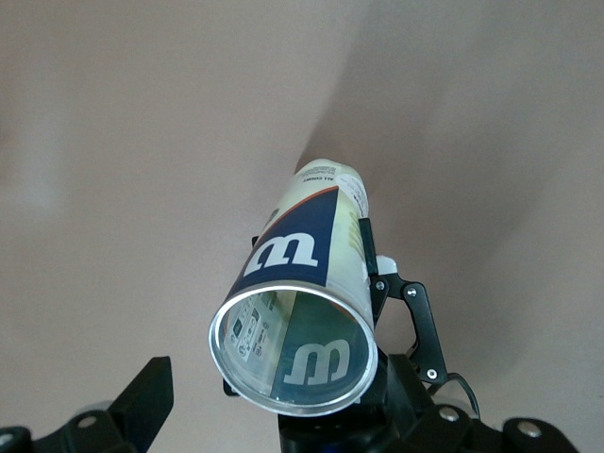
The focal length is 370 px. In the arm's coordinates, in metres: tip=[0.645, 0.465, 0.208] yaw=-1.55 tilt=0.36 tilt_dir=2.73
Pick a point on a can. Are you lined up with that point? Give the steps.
Can: pixel (293, 343)
Going straight down, the gripper lands at: (296, 300)
Error right in the image ~ 0.002 m
Error up in the image ~ -0.010 m
Image right, in the arm's axes = (cos(yaw), sin(yaw)) = (cos(-1.55), sin(-1.55)) = (0.021, -1.000)
Image up, in the arm's axes = (-sin(yaw), cos(yaw)) = (1.000, 0.021)
Move = error right * image right + error up * image up = 0.002 * (0.021, -1.000) + (-0.010) * (1.000, 0.021) = (-0.010, -0.002) m
Goal = tip + move = (0.645, 0.465) + (-0.010, -0.002) = (0.635, 0.463) m
Length of the move = sqrt((-0.010)**2 + (-0.002)**2) = 0.010 m
Lined up (within 0.02 m)? 0.010 < 0.02, so yes
